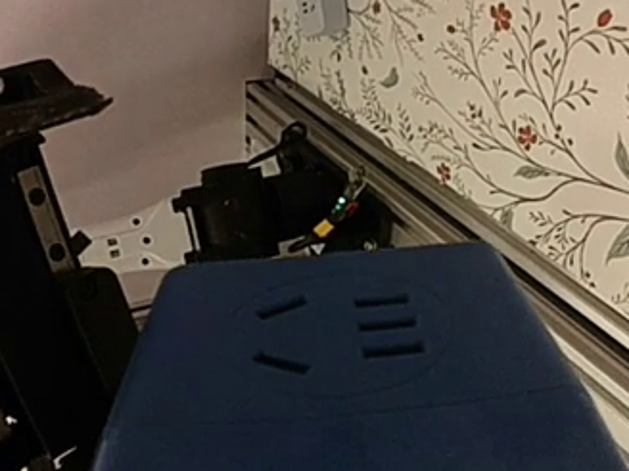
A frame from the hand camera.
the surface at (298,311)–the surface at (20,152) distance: 14.3 cm.
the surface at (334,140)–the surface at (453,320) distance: 55.2 cm.
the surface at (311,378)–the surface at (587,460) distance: 3.4 cm.
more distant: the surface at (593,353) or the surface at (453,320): The surface at (593,353).
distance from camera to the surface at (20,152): 19.5 cm.
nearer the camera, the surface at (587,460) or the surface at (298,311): The surface at (587,460).
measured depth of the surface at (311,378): 7.9 cm.
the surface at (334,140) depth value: 63.0 cm.
